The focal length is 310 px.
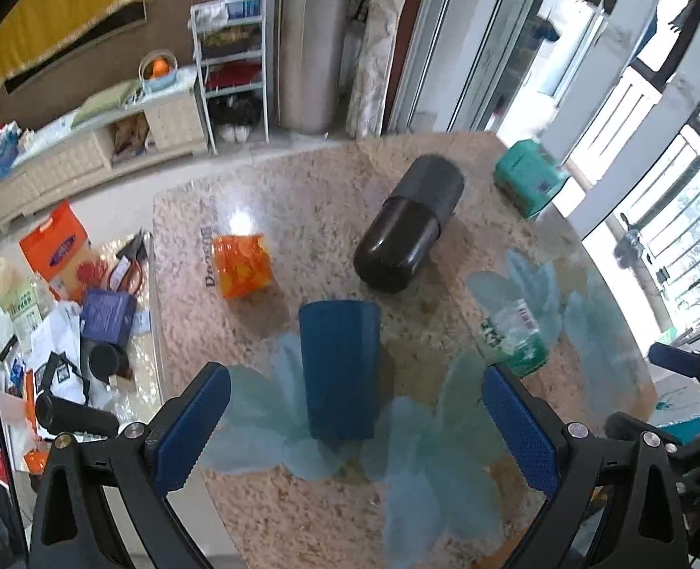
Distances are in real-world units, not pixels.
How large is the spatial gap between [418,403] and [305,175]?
1.082 ft

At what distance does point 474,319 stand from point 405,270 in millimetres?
116

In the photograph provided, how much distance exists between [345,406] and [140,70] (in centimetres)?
167.8

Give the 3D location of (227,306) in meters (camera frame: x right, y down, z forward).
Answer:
(-0.133, 0.024, 0.313)

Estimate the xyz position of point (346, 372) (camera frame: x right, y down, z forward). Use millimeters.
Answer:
(-3, 71, 239)

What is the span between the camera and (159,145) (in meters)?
1.263

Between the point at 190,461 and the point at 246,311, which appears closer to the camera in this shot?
the point at 190,461

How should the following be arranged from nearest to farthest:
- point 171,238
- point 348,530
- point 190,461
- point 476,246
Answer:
point 190,461 → point 348,530 → point 171,238 → point 476,246

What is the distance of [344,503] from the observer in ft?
0.775

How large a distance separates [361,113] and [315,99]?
0.256 m

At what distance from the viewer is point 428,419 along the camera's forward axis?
0.282 m

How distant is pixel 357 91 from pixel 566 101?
106.0 centimetres

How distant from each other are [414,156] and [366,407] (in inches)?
15.45

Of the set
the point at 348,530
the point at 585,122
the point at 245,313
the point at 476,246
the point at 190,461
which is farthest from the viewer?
the point at 585,122

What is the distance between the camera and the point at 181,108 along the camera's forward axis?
1.136m

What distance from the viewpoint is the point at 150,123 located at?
112.8 centimetres

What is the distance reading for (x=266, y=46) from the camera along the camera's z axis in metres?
1.071

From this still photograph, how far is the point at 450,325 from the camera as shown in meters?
0.332

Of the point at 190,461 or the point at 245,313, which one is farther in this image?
the point at 245,313

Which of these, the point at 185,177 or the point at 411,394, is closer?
the point at 411,394

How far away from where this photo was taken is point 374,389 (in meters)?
0.250

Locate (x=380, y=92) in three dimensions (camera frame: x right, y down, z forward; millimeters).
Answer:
(145, -976, 1328)

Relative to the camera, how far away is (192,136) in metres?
1.305
